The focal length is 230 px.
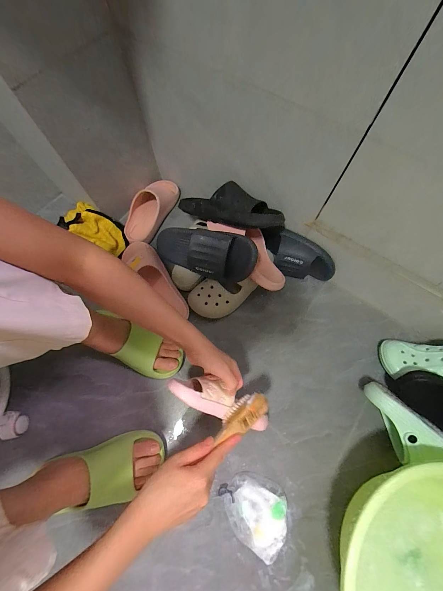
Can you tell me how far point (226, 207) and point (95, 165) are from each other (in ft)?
1.179

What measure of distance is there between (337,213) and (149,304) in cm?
38.7

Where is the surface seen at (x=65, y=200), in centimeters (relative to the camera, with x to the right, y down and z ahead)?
(-48.6, -29.4, 72.2)

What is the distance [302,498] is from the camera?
468mm

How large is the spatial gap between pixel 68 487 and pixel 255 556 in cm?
36.2

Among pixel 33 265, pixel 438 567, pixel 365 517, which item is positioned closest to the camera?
pixel 33 265

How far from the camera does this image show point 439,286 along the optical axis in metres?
0.438

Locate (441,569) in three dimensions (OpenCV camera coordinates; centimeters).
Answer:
(39.3, 49.0, 41.5)

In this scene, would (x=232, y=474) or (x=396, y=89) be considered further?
(x=232, y=474)

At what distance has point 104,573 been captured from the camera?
0.248m

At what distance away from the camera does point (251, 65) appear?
1.172ft

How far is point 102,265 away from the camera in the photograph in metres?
0.314

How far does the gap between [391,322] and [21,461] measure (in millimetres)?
897

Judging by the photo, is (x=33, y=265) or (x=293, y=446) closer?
(x=33, y=265)

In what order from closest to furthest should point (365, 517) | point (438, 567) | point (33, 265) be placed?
point (33, 265)
point (365, 517)
point (438, 567)

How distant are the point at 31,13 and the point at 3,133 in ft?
1.100

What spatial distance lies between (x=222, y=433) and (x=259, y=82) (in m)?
0.592

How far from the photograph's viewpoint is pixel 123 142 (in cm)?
57.4

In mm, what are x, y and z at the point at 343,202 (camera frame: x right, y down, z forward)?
(223, -170, 425)

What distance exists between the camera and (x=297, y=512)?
460 mm

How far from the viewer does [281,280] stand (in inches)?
20.99

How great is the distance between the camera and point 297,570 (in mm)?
429

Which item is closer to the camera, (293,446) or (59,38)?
(59,38)
